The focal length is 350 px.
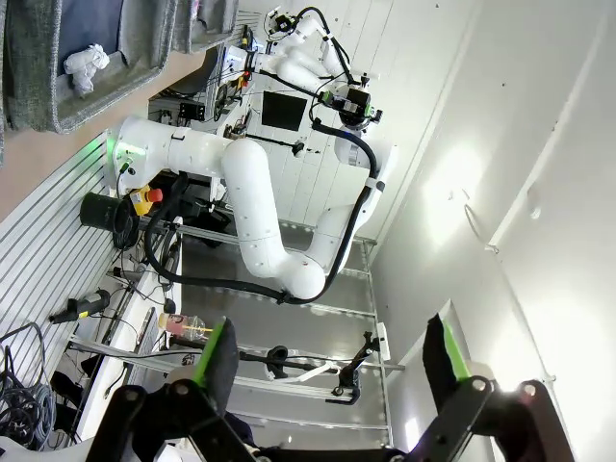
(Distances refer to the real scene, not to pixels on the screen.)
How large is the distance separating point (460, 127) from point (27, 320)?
3.228 meters

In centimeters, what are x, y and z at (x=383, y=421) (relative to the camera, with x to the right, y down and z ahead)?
(66.8, 174.8, 293.4)

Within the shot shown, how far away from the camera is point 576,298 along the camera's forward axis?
4.549 feet

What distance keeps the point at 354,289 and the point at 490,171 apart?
2.073 metres

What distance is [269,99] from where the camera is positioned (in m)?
2.642

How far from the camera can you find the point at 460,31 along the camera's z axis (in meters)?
2.803

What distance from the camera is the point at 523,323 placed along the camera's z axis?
1722 mm

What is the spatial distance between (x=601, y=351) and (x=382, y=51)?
307.5 centimetres

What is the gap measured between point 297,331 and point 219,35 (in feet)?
9.446

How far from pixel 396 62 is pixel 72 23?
335.4 centimetres

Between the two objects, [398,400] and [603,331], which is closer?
[603,331]

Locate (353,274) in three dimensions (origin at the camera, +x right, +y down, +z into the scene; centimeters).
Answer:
(47.9, 45.7, 405.3)

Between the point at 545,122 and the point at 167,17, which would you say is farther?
the point at 545,122

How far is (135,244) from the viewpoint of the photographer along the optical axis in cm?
102.0

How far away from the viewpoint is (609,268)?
1.201 m

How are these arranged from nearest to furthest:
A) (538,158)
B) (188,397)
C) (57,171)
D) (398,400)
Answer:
(188,397) → (57,171) → (538,158) → (398,400)

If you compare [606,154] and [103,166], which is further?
[606,154]

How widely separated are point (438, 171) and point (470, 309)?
1454mm

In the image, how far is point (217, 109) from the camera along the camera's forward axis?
6.143ft

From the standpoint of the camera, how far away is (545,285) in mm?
1624

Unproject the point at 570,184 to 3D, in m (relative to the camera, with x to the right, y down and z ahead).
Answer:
(1.406, -0.281, 1.528)

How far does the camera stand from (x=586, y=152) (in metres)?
1.415

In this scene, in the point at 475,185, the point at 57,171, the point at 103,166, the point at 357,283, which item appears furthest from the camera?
the point at 357,283
